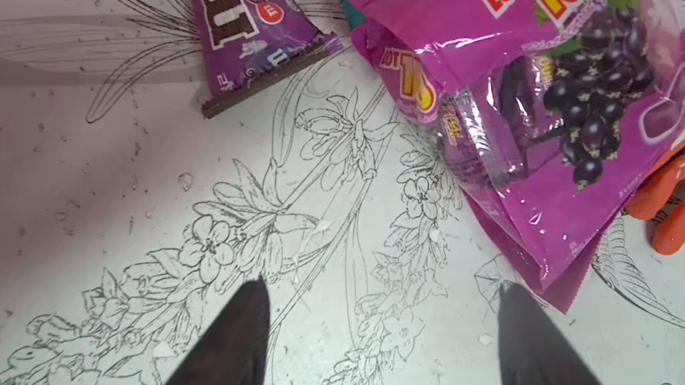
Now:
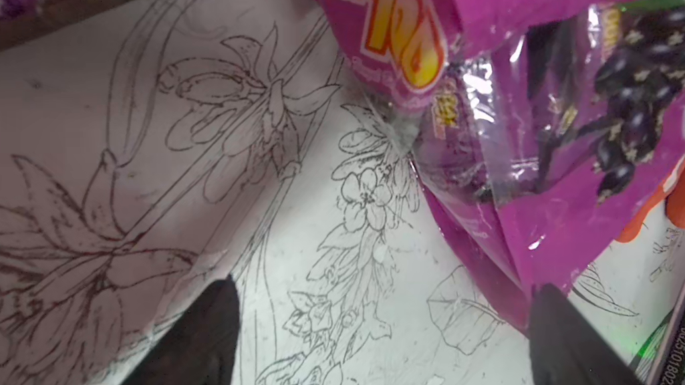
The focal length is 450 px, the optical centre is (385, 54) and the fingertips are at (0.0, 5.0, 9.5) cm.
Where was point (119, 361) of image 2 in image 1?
[281, 274]
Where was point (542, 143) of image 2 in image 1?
[521, 146]
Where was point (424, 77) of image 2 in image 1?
[425, 104]
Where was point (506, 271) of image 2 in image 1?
[519, 242]
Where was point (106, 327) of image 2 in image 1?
[274, 253]
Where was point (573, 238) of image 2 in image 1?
[567, 219]
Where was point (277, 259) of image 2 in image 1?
[364, 229]
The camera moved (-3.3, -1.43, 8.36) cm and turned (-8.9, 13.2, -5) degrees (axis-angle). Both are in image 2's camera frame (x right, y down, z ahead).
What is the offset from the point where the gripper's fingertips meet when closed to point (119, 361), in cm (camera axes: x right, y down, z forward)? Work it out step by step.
Same point in image 1: (281, 274)
Lens distortion: small
Without the rotation = (281, 274) rotated by (8.9, -13.2, 5) degrees = (157, 193)
Parallax in y = 193 - 361 = -168 px
Pixels from centre = 193 - 54 = 139 px
Depth = (focal length * move down - pixels from centre * move ahead) / parallax = (450 * (-1.43) - 139 * 8.36) / (-168) = (-643.5 - 1162.04) / (-168) = -1805.54 / (-168) = 10.7 cm
Right of the camera ~ -6.3 cm
Down from the camera ~ 6.9 cm
From the fingertips = (right, down, depth) - fingertips = (-6.3, 6.9, 10.7) - (0.0, 5.0, 9.5) = (-6.3, 1.9, 1.2) cm
Between the fingers? no
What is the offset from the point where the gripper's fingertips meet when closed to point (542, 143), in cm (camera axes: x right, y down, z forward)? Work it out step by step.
Same point in image 1: (521, 146)
Lens distortion: small
Without the rotation = (521, 146) rotated by (8.9, -13.2, 5) degrees = (407, 79)
Parallax in x = 407 - 542 = -135 px
Pixels from centre = 407 - 385 = 22 px
Depth = (focal length * move right - pixels from centre * move ahead) / parallax = (450 * (-3.3) - 22 * 8.36) / (-135) = (-1485 - 183.92) / (-135) = -1668.92 / (-135) = 12.4 cm
Right of the camera = (x - centre x) * depth / focal length = (542 - 385) * 12.4 / 450 = 4.3 cm
Down from the camera = (y - centre y) * depth / focal length = (143 - 54) * 12.4 / 450 = 2.5 cm
From the fingertips = (right, down, depth) - fingertips = (4.3, 2.5, 12.4) - (0.0, 5.0, 9.5) = (4.3, -2.5, 2.9) cm
Between the fingers? no
